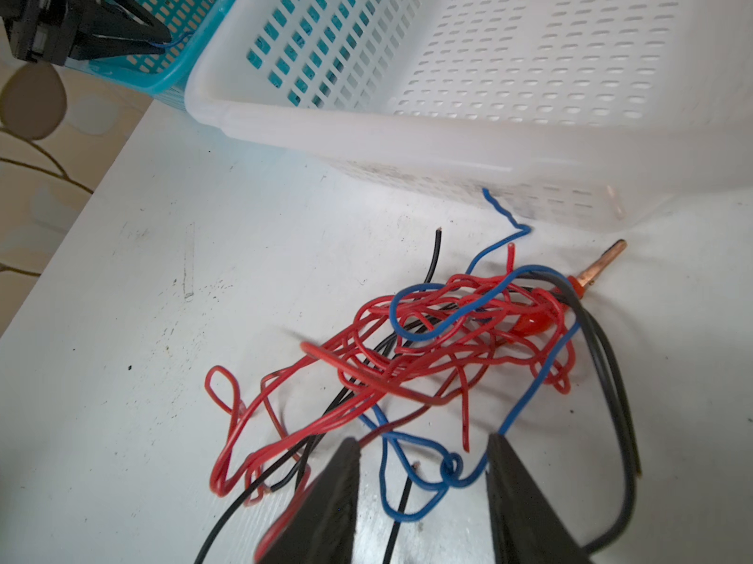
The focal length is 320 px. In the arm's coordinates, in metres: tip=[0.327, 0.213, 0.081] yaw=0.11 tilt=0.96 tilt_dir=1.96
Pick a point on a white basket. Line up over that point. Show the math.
White basket: pixel (466, 92)
Going straight down, the gripper lands at: (471, 445)
Gap right in the image ≈ 0.015 m
Gap up in the image ≈ 0.216 m
Image right, in the arm's axes = (cos(yaw), sin(yaw)) = (cos(0.11), sin(0.11)) = (0.994, 0.110)
Image up, in the arm's axes = (-sin(yaw), cos(yaw)) = (-0.110, 0.994)
Move = gap right × image right + gap up × image up = 0.015 × (0.994, 0.110) + 0.216 × (-0.110, 0.994) = (-0.009, 0.216) m
New position = tip + move = (0.327, 0.213) + (-0.009, 0.216) = (0.318, 0.429) m
Distance to move = √((-0.009)² + 0.216²) = 0.216 m
Lined up before moving (within 0.02 m)? 0.216 ≥ 0.02, so no
